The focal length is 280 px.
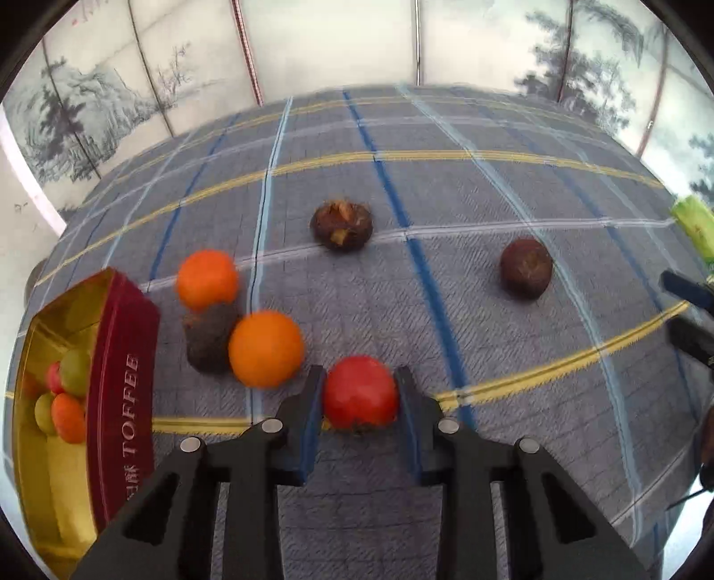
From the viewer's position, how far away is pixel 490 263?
16.0 cm

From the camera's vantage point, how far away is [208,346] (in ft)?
0.390

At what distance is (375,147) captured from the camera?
25.0 centimetres

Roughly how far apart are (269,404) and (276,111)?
455mm

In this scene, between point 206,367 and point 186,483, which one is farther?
point 206,367

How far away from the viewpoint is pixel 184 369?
0.451 ft

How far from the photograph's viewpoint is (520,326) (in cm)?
13.5

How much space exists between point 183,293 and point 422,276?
0.139 m

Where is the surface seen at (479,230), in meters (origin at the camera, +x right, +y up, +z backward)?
(0.085, 0.050, -0.176)

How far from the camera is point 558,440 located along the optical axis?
99 mm

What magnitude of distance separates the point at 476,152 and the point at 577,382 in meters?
0.240

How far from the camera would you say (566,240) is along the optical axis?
0.551 ft

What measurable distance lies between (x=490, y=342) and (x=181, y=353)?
0.181 metres

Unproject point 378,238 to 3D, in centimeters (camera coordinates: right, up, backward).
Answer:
(1.3, 4.2, -17.8)

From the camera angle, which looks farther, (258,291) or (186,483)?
(258,291)

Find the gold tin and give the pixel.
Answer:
[120,357]

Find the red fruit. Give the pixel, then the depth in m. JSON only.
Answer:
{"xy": [360, 393], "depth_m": 0.099}

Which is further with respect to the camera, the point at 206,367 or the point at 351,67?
the point at 351,67

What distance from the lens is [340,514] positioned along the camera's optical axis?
0.094 metres
